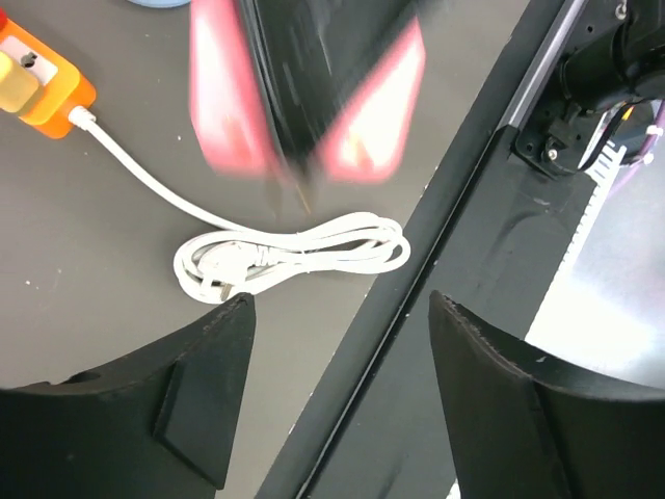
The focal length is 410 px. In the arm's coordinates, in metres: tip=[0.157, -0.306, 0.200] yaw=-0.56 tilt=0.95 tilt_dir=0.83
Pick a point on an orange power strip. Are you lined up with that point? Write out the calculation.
Orange power strip: pixel (68, 88)
Spot straight below the gripper: (287, 286)
Offset right in the image ≈ -0.149 m
Offset up in the image ≈ 0.132 m
Image right, in the arm's axes = (cos(yaw), sin(yaw)) = (cos(-0.56), sin(-0.56)) = (0.847, -0.531)
Image up, in the arm's axes = (-sin(yaw), cos(yaw)) = (0.531, 0.847)
Move = offset right × image right + offset up × image up = -0.149 × (0.847, -0.531) + 0.132 × (0.531, 0.847) = (-0.056, 0.191) m
Target = tip + move = (0.157, -0.306) + (-0.056, 0.191) = (0.101, -0.115) m
Distance to move = √((-0.056)² + 0.191²) = 0.199 m
Lined up (within 0.02 m)? 0.199 ≥ 0.02, so no
